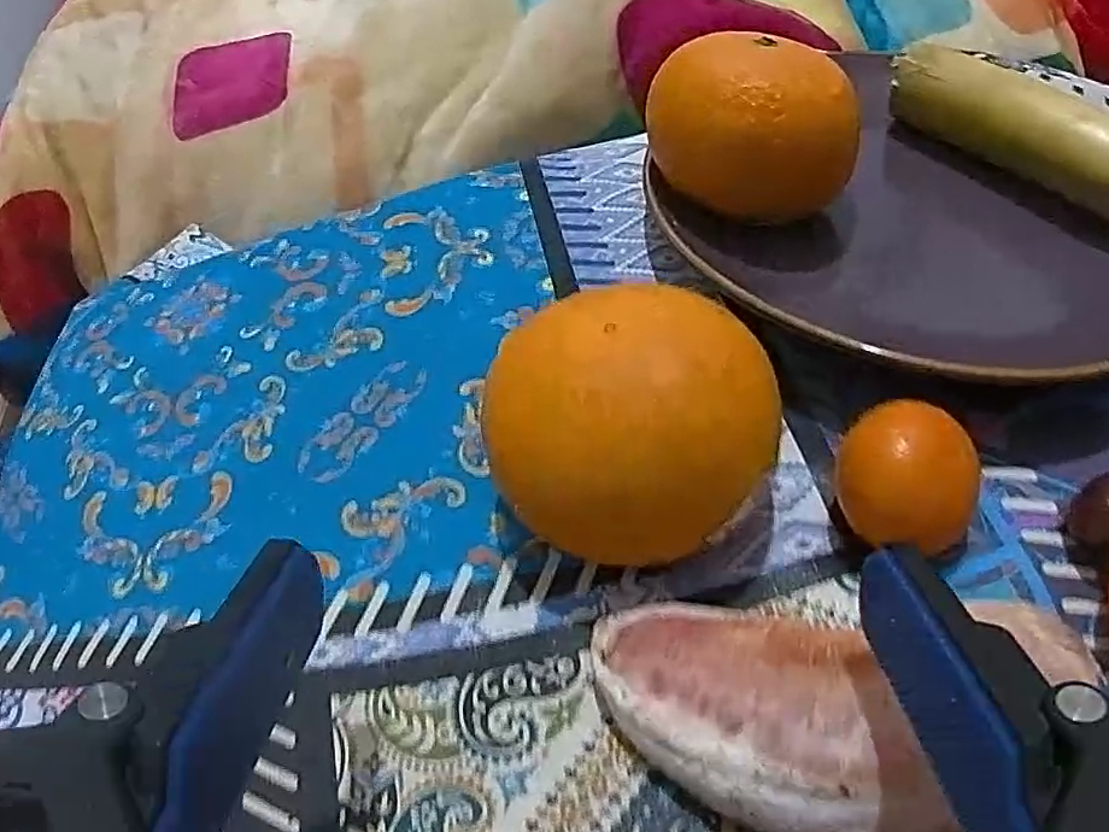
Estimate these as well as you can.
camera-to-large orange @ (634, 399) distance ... 135 mm
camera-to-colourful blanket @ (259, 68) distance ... 443 mm
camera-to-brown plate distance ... 210 mm
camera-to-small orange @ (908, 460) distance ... 138 mm
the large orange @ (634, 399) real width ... 59 mm
